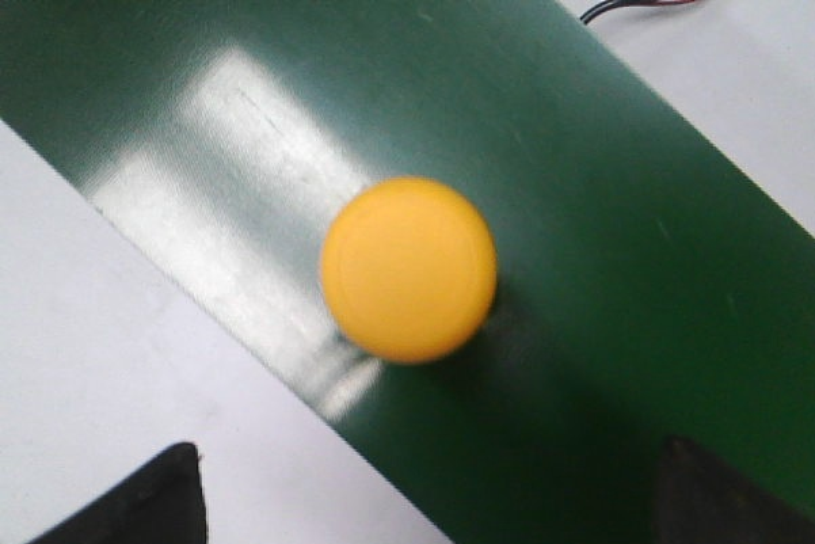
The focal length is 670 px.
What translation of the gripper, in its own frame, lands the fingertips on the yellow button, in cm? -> 0.7cm to the left, 3.8cm up and 1.1cm forward
